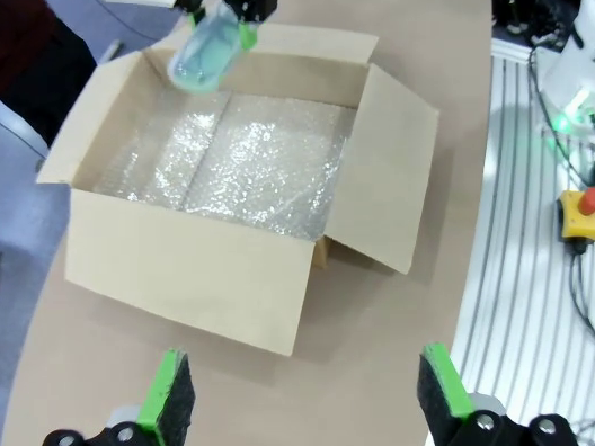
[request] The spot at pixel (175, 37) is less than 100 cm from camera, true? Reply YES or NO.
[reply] YES
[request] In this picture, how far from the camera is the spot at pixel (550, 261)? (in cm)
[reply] Maybe 61.8 cm.
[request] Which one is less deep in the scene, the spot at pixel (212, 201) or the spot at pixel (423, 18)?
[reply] the spot at pixel (212, 201)
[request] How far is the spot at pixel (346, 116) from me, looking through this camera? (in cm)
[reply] The spot at pixel (346, 116) sits about 58.9 cm away.
